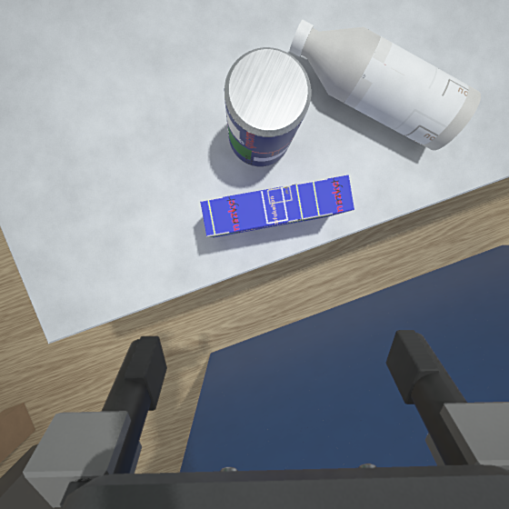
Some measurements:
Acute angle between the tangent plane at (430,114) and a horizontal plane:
40°
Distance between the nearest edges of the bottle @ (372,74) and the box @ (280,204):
9 cm
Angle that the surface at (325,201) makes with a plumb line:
90°
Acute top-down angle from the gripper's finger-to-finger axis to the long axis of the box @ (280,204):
9°
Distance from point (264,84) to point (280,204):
10 cm
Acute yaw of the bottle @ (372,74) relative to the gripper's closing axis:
27°
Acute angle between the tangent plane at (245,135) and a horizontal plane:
90°
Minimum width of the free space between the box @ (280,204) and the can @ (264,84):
4 cm
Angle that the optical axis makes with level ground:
86°
